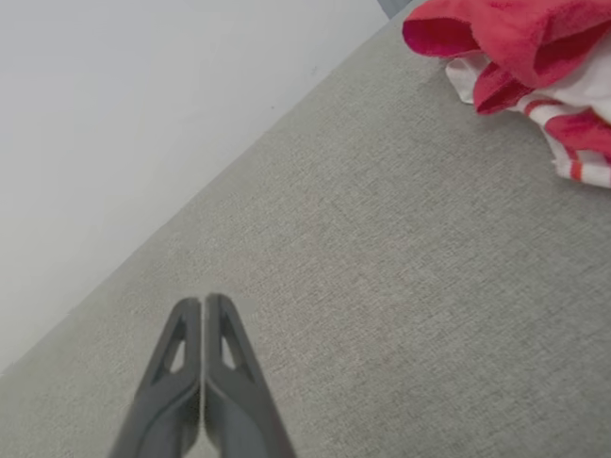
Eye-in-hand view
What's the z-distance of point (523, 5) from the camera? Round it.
around 21 cm
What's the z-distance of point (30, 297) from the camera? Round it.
around 59 cm
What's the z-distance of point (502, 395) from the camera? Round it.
around 18 cm
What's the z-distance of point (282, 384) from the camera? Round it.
around 23 cm
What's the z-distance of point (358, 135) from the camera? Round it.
around 32 cm
